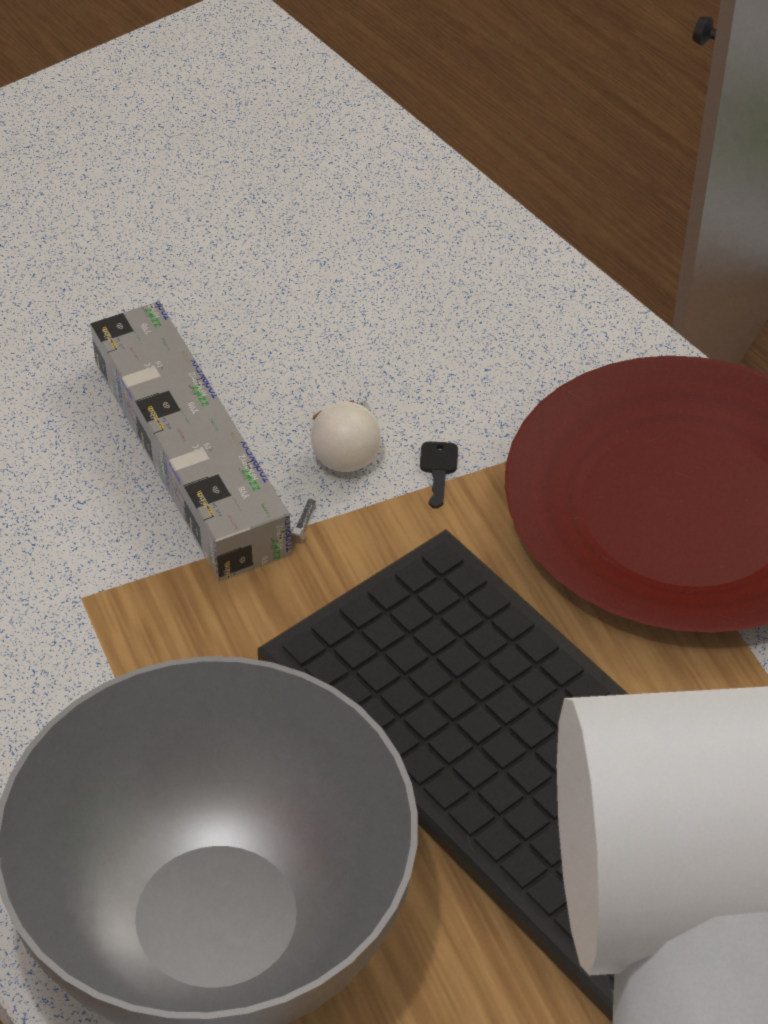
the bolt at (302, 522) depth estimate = 115.8 centimetres
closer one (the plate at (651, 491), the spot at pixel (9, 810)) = the spot at pixel (9, 810)
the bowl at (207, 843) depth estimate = 102.3 centimetres
